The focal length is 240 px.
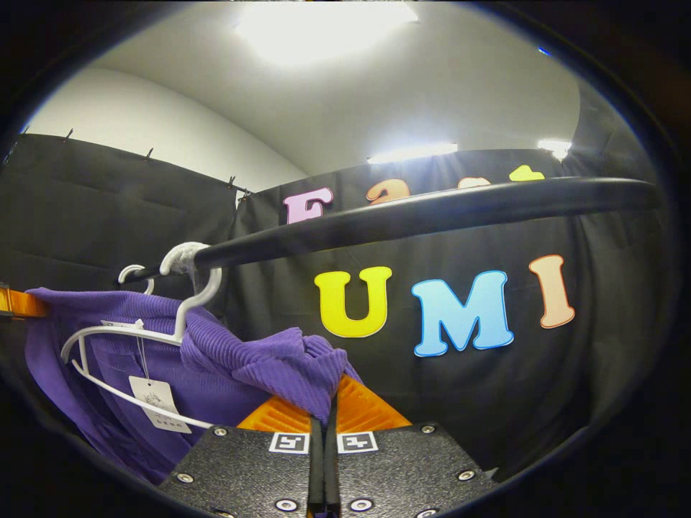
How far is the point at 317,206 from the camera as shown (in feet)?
3.67

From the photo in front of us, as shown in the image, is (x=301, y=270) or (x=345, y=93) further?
(x=345, y=93)

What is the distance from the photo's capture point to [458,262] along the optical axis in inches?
30.60

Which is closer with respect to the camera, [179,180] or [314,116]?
[179,180]

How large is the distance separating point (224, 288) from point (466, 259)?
43.61 inches

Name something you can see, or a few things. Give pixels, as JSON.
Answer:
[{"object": "black round rail", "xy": [423, 211]}, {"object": "thin white plastic hanger", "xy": [157, 337]}, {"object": "small paper tag", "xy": [160, 404]}]

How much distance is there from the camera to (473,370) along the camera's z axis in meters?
0.58

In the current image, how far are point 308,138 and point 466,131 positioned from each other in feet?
6.13

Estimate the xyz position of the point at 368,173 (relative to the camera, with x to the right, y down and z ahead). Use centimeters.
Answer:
(12.8, -50.0, 110.7)

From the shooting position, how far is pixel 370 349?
76.9 cm

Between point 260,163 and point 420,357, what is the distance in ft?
7.41

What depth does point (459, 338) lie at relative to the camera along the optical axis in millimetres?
653

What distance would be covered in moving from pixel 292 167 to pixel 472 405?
2.94 meters

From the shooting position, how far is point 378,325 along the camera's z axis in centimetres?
80.9

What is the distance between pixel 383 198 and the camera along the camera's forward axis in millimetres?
1008

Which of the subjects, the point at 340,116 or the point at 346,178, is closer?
the point at 346,178

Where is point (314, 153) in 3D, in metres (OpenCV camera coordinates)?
(-0.347, -1.479, 2.553)

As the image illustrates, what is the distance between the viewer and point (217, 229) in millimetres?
1168
